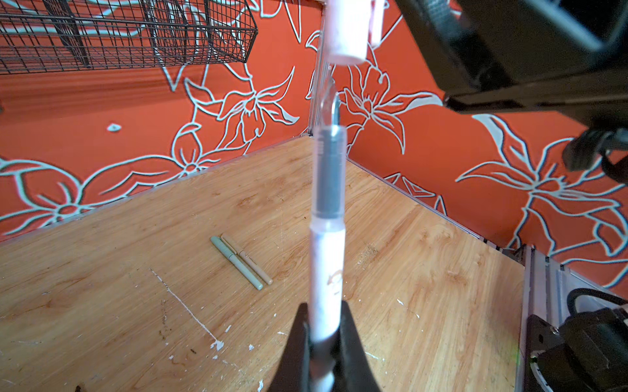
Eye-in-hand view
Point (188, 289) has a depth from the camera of 35.5 centimeters.
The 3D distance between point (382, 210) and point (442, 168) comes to 22.2 centimeters.
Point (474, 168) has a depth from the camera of 57.8 centimeters.
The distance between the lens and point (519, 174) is 52.2 centimeters.
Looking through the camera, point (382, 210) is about 57.5 centimeters away.
